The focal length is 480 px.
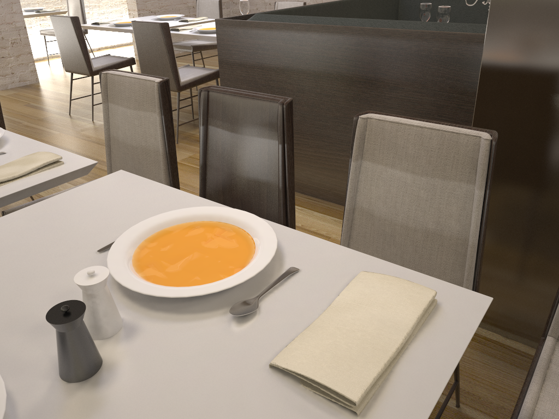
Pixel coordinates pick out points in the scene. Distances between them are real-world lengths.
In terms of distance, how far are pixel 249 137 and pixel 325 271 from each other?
74 cm

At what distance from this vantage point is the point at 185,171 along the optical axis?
3.31m

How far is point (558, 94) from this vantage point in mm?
1398

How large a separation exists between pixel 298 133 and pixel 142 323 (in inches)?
82.6

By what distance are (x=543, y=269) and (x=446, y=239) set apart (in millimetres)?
602

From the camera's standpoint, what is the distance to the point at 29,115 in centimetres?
465

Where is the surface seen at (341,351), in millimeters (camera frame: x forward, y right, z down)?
(684, 88, 229)

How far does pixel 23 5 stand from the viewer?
23.1 feet

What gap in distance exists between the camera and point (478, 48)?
2034 millimetres

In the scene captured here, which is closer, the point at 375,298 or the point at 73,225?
the point at 375,298

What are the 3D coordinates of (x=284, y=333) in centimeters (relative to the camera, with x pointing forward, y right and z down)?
(75, 1, 22)

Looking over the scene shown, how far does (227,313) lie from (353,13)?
341cm

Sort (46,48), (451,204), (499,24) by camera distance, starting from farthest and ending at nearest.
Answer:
1. (46,48)
2. (499,24)
3. (451,204)

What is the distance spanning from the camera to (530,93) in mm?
1440

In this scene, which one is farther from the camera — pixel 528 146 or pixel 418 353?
pixel 528 146

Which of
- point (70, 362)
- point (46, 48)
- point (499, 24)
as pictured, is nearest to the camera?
point (70, 362)

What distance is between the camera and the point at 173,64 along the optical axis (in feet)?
11.8

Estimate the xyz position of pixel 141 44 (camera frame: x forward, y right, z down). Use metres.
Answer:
(3.67, -1.05, -1.10)

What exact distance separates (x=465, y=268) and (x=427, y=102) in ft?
3.97

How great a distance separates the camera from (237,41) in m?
2.80

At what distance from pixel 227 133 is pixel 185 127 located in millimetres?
2698

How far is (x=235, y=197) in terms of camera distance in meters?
1.65

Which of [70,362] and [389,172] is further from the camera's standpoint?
[389,172]
